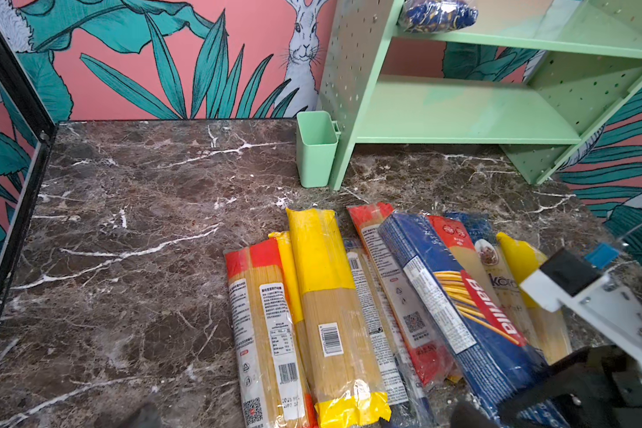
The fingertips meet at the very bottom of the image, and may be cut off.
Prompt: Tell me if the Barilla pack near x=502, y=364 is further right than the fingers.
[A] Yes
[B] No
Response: A

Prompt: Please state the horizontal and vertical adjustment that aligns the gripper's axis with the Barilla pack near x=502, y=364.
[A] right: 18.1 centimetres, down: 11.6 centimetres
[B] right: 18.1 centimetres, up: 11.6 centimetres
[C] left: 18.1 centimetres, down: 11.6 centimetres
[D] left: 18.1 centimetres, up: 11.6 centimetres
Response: A

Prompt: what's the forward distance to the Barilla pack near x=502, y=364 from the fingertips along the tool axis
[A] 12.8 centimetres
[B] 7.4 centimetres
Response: A

